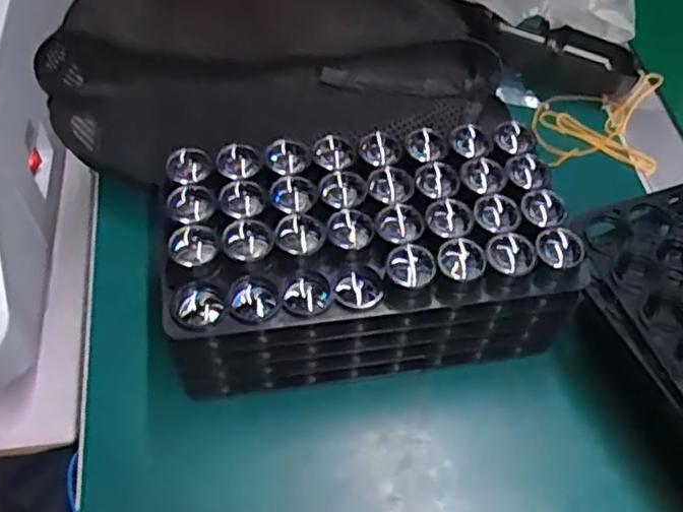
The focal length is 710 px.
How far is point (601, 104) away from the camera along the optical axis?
492 mm

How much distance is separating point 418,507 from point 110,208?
0.789 ft

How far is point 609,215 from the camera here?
35.0 cm

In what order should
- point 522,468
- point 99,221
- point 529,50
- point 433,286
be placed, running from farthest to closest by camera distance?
1. point 529,50
2. point 99,221
3. point 522,468
4. point 433,286

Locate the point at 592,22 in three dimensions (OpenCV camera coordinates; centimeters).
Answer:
(18.6, -17.3, 52.1)

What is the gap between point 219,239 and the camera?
1.050 ft

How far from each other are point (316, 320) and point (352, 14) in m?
0.263

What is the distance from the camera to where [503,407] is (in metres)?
0.370

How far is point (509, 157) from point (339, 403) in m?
0.153

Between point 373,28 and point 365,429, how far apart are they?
272mm

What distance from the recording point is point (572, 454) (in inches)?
13.94

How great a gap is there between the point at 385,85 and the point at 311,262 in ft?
0.562

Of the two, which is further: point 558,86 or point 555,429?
point 558,86

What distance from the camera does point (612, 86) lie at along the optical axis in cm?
47.3

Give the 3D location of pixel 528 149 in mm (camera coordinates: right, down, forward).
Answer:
(94, -53, 354)

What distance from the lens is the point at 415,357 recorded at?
364 millimetres

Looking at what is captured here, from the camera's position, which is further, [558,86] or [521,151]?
[558,86]

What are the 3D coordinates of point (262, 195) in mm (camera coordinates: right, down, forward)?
(-37, -28, 333)

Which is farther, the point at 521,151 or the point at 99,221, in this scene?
the point at 99,221

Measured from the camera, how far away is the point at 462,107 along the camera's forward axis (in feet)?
1.441

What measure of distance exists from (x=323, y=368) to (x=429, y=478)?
2.98 inches

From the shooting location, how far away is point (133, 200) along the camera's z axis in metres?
0.413

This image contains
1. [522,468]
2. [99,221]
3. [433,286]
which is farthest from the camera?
[99,221]
